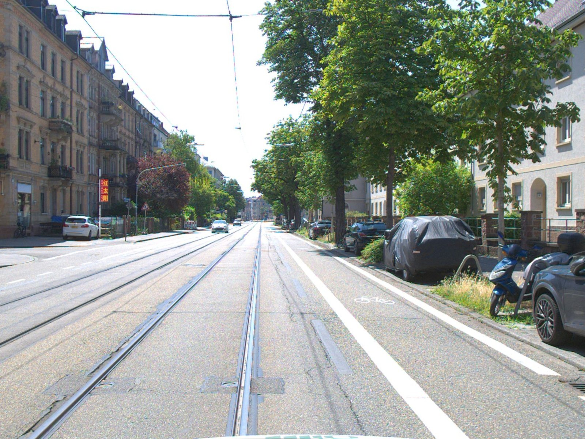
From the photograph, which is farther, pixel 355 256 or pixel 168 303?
pixel 355 256

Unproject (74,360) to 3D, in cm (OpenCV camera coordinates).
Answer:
(-235, 145, 632)

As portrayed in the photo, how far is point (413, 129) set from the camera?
20.4 meters

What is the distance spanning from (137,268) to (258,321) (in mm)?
10237

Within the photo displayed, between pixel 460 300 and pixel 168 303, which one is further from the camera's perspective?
pixel 460 300

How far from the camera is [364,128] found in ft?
66.6

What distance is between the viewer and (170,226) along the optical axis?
238 feet

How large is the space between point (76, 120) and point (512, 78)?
161 feet

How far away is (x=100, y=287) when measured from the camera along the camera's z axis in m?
13.2

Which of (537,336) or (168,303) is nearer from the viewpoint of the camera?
(537,336)

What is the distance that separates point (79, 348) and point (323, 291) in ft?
22.9

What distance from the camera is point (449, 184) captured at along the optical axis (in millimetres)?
40315

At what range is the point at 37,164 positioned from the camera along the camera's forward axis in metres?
44.6

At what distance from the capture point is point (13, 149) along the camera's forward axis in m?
40.3

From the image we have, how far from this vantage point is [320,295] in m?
12.4

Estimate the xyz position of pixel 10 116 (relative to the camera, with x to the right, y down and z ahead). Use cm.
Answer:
(-1919, -665, 3979)

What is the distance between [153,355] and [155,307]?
3720 mm

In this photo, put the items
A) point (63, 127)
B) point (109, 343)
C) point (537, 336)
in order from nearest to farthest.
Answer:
1. point (109, 343)
2. point (537, 336)
3. point (63, 127)

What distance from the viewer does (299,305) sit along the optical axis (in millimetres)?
10874

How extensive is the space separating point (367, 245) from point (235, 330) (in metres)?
15.6

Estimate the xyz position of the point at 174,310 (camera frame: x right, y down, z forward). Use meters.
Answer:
(-2.02, 1.47, 10.06)

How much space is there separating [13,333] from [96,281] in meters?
6.63

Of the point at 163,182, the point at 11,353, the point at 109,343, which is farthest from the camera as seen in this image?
the point at 163,182
